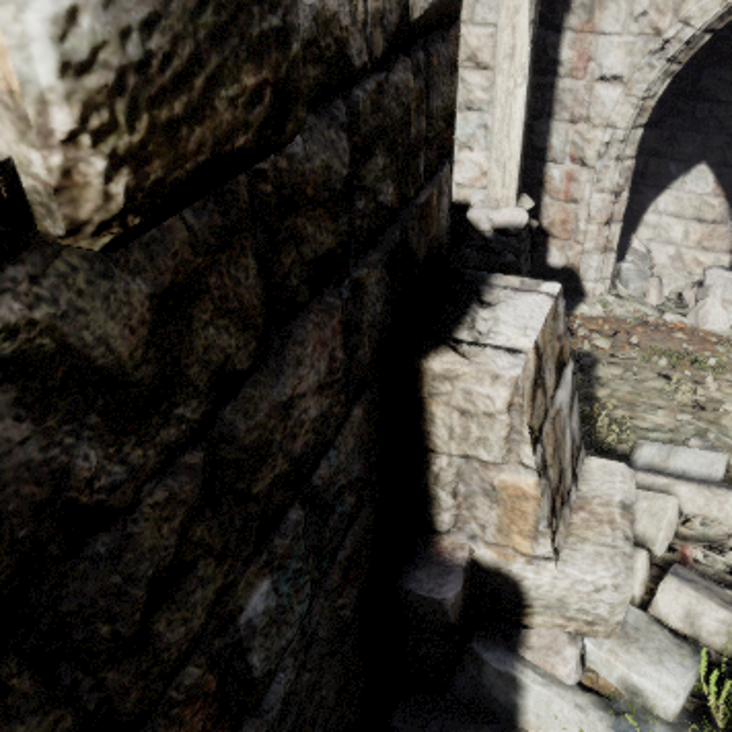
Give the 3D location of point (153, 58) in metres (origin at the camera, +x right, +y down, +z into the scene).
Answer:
(-0.27, -0.39, 0.90)

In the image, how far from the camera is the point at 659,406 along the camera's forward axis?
5114mm

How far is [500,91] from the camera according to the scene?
568cm

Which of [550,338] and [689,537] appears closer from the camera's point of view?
[550,338]

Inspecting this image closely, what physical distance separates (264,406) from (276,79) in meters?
0.69

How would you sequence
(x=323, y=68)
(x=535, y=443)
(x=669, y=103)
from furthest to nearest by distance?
(x=669, y=103) → (x=535, y=443) → (x=323, y=68)

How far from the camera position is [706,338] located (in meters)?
6.64

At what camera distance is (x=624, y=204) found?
702 cm

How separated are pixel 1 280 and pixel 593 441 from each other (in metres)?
4.32

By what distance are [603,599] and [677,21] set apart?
5.41m

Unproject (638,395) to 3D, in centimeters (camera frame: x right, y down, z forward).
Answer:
(229, 26, 528)

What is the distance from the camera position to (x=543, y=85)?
674cm

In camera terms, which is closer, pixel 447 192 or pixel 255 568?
pixel 255 568

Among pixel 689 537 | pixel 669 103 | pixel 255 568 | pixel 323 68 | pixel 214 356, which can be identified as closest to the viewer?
pixel 214 356

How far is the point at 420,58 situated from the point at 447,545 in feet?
6.27

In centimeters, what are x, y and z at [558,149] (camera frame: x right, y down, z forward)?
(208, -229, 698)

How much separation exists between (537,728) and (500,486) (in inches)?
45.6

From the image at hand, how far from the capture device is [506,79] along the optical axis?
18.4ft

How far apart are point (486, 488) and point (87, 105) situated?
2143 mm

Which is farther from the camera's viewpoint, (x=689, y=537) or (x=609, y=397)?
(x=609, y=397)

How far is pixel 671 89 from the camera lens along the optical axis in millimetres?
8911

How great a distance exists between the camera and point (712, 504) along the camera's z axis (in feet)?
11.9

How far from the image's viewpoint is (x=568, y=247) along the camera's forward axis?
744 cm
